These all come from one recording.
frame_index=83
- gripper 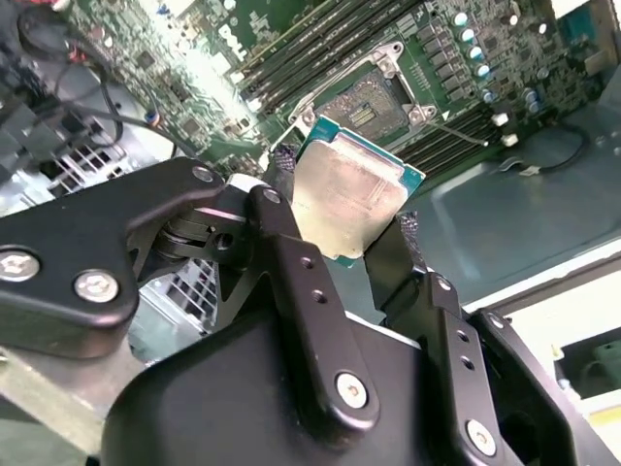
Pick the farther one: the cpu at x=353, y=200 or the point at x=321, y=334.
cpu at x=353, y=200
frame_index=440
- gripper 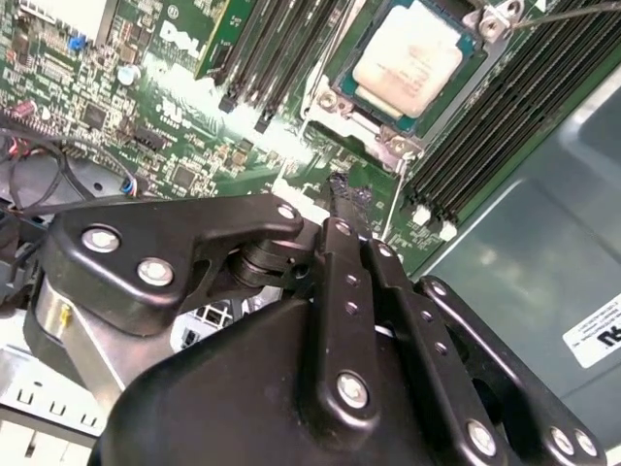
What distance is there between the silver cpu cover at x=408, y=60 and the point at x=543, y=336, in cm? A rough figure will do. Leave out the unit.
14
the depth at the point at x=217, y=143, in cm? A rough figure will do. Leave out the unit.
22
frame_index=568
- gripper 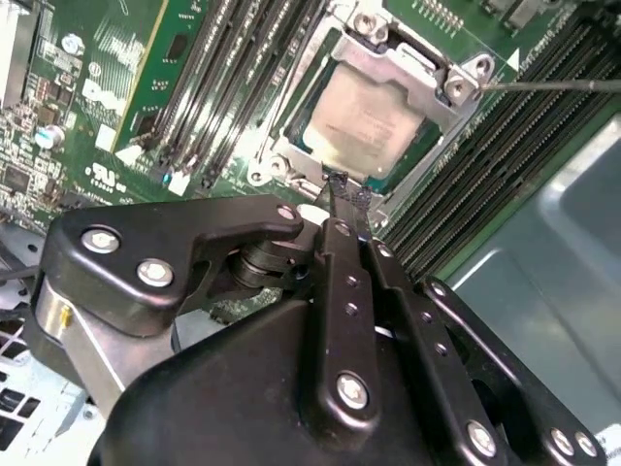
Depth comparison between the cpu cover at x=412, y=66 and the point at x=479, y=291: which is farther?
point at x=479, y=291
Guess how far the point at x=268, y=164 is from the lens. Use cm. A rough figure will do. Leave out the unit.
18
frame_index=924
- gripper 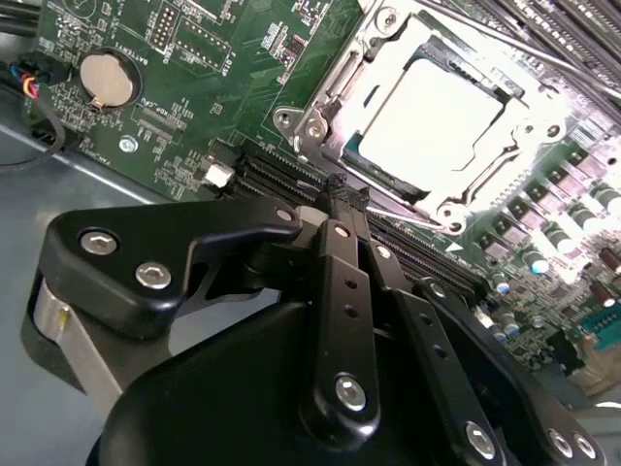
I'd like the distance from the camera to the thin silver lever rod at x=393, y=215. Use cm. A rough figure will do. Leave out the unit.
18
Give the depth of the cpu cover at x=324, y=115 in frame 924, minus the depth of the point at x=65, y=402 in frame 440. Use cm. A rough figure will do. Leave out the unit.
-7
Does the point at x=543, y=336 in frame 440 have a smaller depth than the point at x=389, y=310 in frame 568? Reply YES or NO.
NO.
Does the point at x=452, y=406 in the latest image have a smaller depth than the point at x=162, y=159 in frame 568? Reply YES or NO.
YES.
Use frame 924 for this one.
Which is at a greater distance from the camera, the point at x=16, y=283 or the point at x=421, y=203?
point at x=16, y=283
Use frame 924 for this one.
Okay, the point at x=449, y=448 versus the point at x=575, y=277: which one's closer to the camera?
point at x=449, y=448
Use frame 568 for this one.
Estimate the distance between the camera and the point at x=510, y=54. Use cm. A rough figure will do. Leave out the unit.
16
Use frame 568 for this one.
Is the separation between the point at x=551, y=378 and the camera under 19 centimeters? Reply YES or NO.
YES.
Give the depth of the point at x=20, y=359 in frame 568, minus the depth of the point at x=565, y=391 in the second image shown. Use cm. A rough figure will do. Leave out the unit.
8
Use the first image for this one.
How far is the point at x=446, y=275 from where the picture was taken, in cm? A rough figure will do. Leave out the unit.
26
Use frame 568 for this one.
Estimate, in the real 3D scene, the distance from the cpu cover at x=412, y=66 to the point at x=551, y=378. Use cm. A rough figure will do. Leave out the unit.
13
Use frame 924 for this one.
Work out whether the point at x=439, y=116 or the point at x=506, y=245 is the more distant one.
point at x=506, y=245
